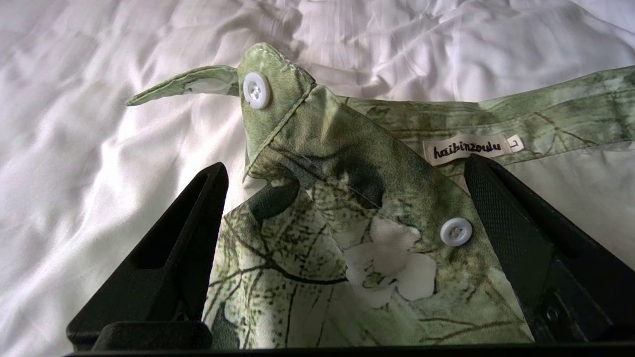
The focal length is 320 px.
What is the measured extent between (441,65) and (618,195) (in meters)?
0.136

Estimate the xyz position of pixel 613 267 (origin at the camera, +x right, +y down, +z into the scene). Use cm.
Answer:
(6.9, 1.9, 7.4)

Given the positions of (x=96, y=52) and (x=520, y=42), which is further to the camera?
(x=96, y=52)

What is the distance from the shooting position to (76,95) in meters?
0.260

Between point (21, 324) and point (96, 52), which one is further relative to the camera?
point (96, 52)

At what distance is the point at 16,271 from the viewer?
18.1 centimetres

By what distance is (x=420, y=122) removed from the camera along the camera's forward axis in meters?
0.191

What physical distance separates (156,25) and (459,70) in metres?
0.273

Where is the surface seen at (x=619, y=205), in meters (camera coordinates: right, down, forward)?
(0.158, 0.011, 0.167)

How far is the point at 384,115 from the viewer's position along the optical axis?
0.609 feet

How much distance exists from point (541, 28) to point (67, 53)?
40.8cm

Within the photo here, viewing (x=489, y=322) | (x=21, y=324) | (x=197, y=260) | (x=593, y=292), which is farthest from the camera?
(x=21, y=324)

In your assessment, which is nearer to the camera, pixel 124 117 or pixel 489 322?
pixel 489 322

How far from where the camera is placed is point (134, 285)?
76mm

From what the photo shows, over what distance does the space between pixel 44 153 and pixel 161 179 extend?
10.0 centimetres

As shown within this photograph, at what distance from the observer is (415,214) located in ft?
0.401

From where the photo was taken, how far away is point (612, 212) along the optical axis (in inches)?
6.50

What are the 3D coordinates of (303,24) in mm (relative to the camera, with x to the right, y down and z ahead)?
(-13, -147, 295)

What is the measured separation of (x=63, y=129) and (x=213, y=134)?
12.3 centimetres

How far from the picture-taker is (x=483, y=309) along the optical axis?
0.441ft

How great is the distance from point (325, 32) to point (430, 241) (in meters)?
0.225

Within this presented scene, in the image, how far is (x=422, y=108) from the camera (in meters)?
0.197

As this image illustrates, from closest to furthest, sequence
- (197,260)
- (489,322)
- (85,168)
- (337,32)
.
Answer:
(197,260) < (489,322) < (85,168) < (337,32)
